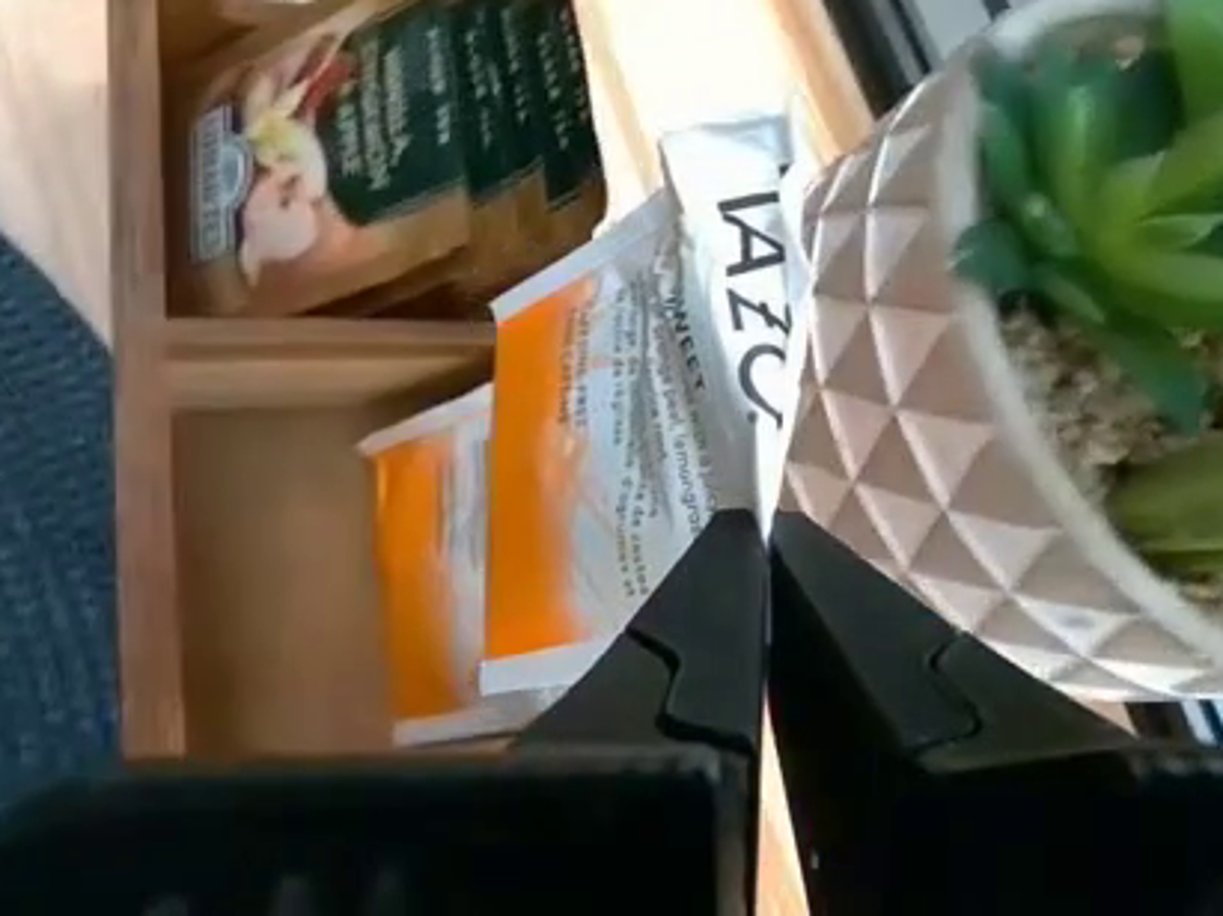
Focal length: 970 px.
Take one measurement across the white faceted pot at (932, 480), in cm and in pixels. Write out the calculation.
Real size ≈ 10.9 cm
Opposite edges: (814, 187), (1163, 698)
Size in the image = √((1163 - 814)² + (698 - 187)²) = 619 px
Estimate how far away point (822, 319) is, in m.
0.168
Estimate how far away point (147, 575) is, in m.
0.149
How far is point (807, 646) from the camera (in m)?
0.080
